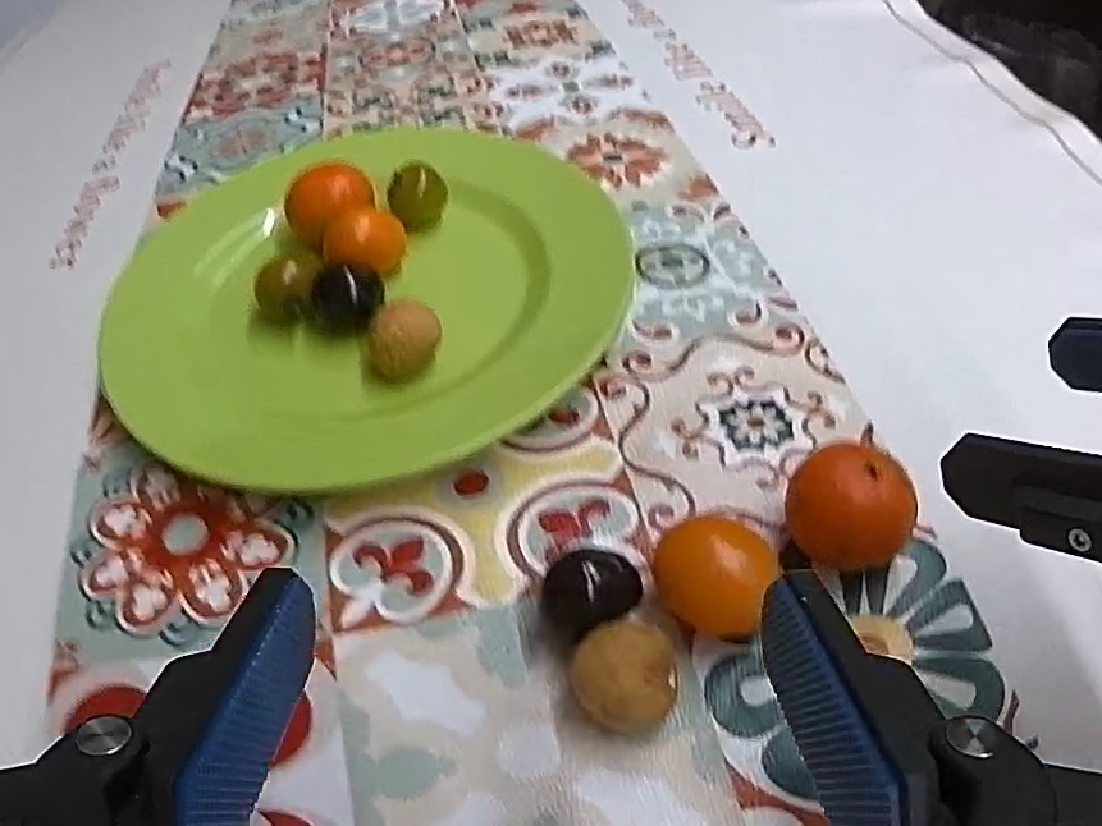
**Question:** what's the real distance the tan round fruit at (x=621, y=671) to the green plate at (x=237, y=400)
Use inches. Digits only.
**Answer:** 6.8

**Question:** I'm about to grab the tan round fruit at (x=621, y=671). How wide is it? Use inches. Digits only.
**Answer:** 1.1

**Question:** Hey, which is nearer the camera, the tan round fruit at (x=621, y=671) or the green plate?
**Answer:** tan round fruit

